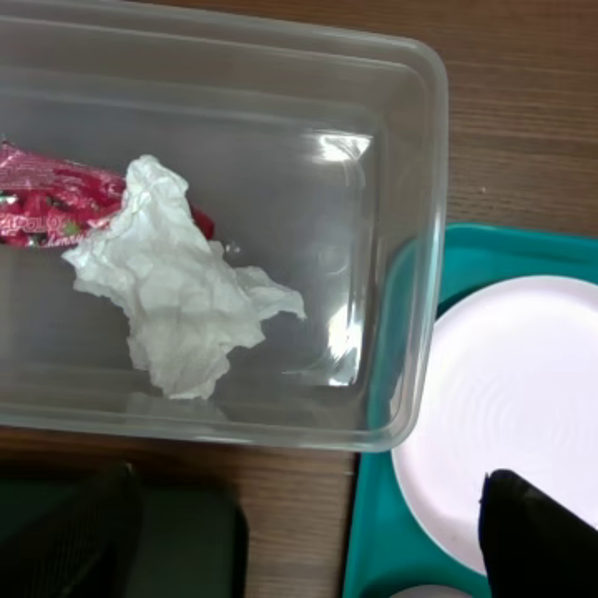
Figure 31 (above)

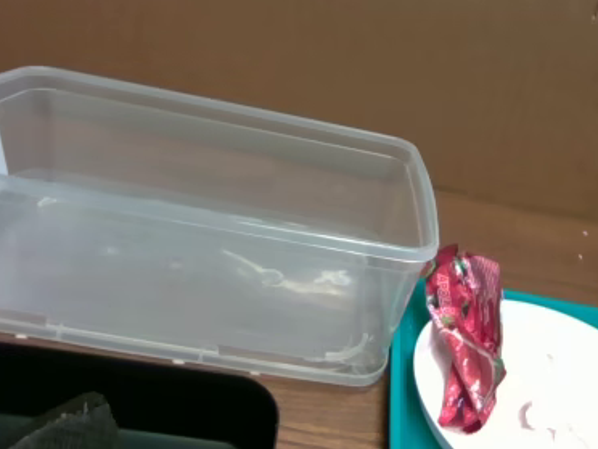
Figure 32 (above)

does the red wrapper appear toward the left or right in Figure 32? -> right
